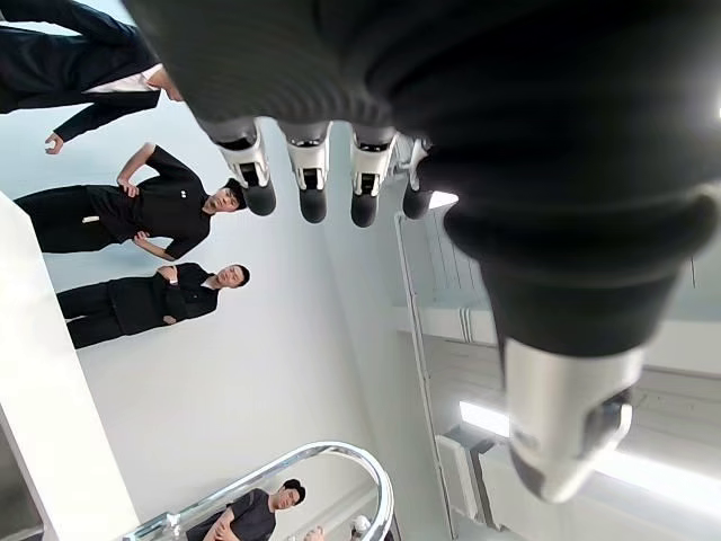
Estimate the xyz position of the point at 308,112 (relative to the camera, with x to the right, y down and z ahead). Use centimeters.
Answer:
(-1.3, -3.7, 7.4)

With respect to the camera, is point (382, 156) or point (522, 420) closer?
point (522, 420)

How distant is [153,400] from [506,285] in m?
2.539

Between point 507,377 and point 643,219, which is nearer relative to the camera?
point 643,219

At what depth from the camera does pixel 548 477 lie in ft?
0.295

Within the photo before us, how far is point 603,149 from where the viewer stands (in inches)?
1.76

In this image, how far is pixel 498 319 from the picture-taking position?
7.7 cm

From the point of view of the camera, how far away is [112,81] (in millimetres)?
1321

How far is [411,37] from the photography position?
0.047m

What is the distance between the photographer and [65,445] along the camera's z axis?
0.632 meters

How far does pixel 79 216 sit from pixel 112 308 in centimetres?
45.8

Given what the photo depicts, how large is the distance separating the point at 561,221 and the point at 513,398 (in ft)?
0.160

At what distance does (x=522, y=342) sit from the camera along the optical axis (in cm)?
7.4

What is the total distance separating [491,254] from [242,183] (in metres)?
0.144

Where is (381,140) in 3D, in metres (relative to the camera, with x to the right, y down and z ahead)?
(0.005, -0.060, 0.140)

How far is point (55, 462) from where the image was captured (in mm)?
554

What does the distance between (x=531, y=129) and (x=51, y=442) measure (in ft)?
2.607

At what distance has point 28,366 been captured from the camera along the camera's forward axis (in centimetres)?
58.4

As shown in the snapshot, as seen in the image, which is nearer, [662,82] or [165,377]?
[662,82]

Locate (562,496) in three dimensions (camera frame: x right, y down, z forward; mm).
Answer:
(51, 55, 94)

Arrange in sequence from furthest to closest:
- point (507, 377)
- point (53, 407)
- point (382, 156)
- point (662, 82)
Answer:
point (53, 407) → point (382, 156) → point (507, 377) → point (662, 82)

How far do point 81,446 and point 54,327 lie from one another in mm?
290

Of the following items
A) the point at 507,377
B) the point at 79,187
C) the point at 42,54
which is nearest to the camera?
the point at 507,377
